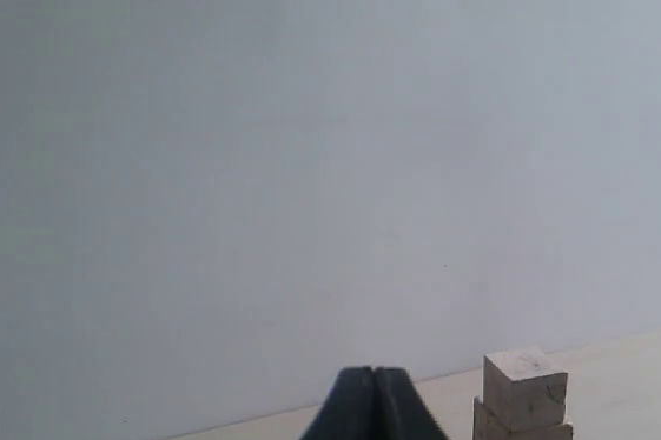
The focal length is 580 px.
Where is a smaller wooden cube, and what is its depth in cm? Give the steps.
Location: (522, 382)
Endpoints: (484, 395), (565, 383)
Span in the image = sqrt((565 - 484)^2 + (395 - 383)^2) = 82 px
True span: about 5.6 cm
Depth = focal length * true span / span in the image = 580 * 5.6 / 82 = 39.6 cm
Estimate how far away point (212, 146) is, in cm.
62.9
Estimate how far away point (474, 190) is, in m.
0.759
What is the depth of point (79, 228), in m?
0.606
